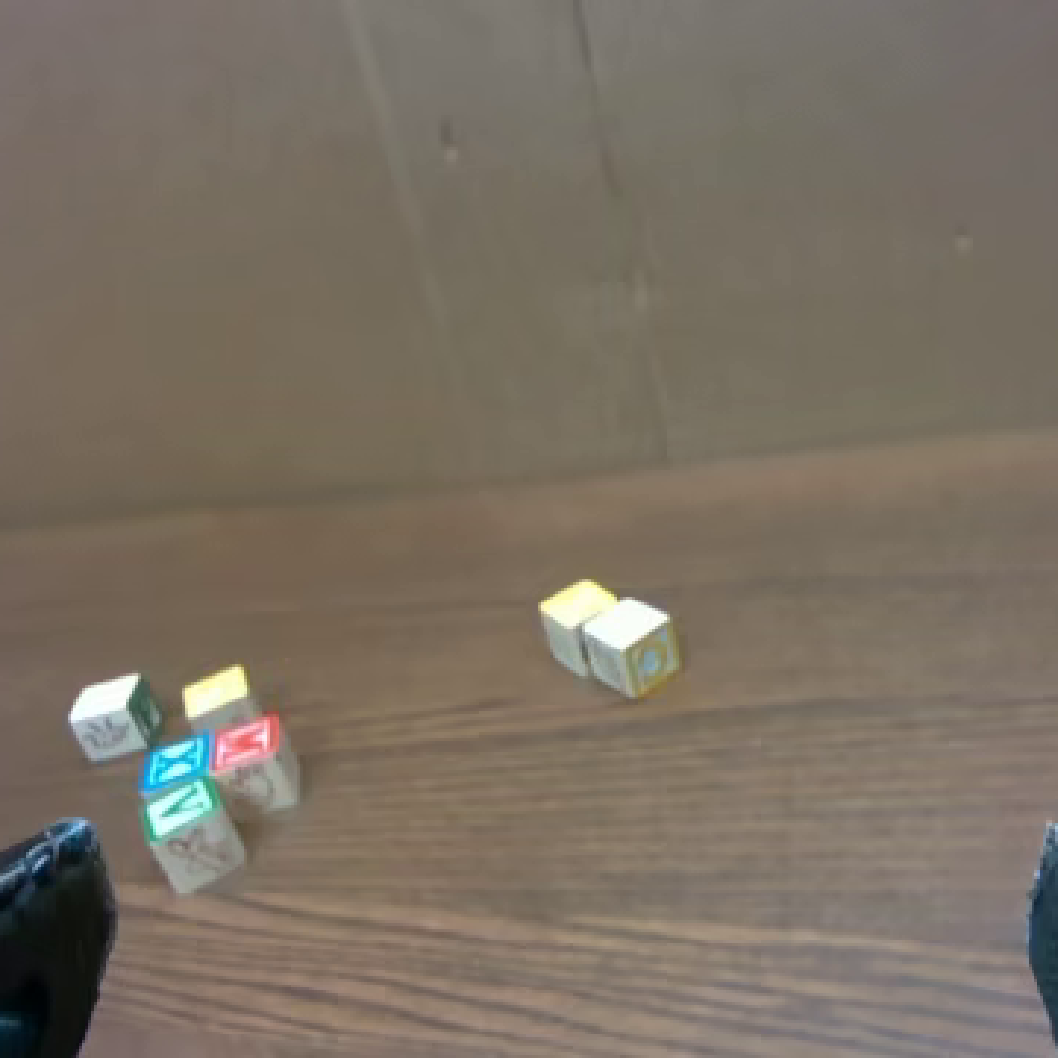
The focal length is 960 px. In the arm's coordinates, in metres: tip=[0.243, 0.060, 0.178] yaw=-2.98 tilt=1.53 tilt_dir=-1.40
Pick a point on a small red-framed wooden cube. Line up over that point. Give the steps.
Small red-framed wooden cube: pixel (257, 765)
Spot straight below the gripper: below the picture
Gap right in the picture ≈ -0.178 m
Gap up in the picture ≈ 0.247 m
Picture right, in the arm's axes = (cos(yaw), sin(yaw)) = (cos(-2.98), sin(-2.98)) = (-0.987, -0.161)
Picture up, in the arm's axes = (-sin(yaw), cos(yaw)) = (0.161, -0.987)
Move = gap right · picture right + gap up · picture up = -0.178 · (-0.987, -0.161) + 0.247 · (0.161, -0.987) = (0.215, -0.215) m
Goal = tip + move = (0.243, 0.060) + (0.215, -0.215) = (0.458, -0.155) m
Distance to move = √(0.215² + (-0.215)²) = 0.304 m
Lined up before moving (within 0.02 m)? 0.304 ≥ 0.02, so no
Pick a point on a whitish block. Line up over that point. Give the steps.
Whitish block: pixel (192, 833)
Spot straight below the gripper: below the picture
Gap right in the picture ≈ -0.195 m
Gap up in the picture ≈ 0.213 m
Picture right, in the arm's axes = (cos(yaw), sin(yaw)) = (cos(-2.98), sin(-2.98)) = (-0.987, -0.161)
Picture up, in the arm's axes = (-sin(yaw), cos(yaw)) = (0.161, -0.987)
Move = gap right · picture right + gap up · picture up = -0.195 · (-0.987, -0.161) + 0.213 · (0.161, -0.987) = (0.227, -0.179) m
Goal = tip + move = (0.243, 0.060) + (0.227, -0.179) = (0.470, -0.119) m
Distance to move = √(0.227² + (-0.179)²) = 0.289 m
Lined up before moving (within 0.02 m)? 0.289 ≥ 0.02, so no
